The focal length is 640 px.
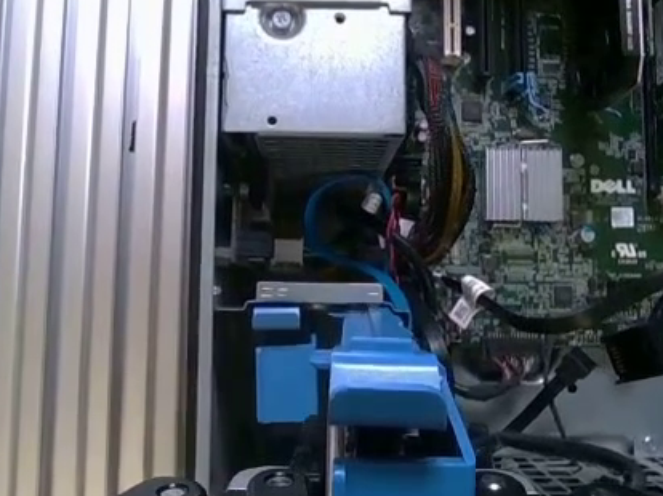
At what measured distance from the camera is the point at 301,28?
0.217 metres

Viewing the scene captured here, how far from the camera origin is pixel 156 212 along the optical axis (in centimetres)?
37.7

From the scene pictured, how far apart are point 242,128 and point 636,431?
0.970ft

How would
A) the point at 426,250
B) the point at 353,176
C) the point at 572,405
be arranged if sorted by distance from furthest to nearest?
the point at 572,405 > the point at 426,250 > the point at 353,176

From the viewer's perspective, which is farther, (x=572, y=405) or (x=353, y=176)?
(x=572, y=405)

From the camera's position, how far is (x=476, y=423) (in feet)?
1.169

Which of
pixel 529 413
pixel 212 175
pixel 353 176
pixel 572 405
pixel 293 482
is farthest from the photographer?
pixel 572 405

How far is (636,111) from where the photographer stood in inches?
14.38

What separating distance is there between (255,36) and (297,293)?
9.0 cm

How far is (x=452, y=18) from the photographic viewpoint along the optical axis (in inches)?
13.95

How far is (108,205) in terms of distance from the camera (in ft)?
1.234

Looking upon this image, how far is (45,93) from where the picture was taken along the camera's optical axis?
380 mm

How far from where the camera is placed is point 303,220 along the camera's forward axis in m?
0.287

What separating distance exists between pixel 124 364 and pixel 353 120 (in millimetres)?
229

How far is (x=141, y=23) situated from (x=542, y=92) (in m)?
0.244

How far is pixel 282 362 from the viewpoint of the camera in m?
0.216

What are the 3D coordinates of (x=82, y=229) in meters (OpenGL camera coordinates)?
(-0.148, 0.011, -0.374)

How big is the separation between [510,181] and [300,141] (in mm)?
172

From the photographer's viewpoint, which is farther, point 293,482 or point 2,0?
point 2,0

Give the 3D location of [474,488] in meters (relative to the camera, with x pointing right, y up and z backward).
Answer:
(0.024, -0.041, -0.107)

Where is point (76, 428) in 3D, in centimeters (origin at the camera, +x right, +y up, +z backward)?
(-14.8, -10.4, -36.4)

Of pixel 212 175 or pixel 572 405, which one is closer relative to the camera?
pixel 212 175

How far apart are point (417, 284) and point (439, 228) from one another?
3.1 cm
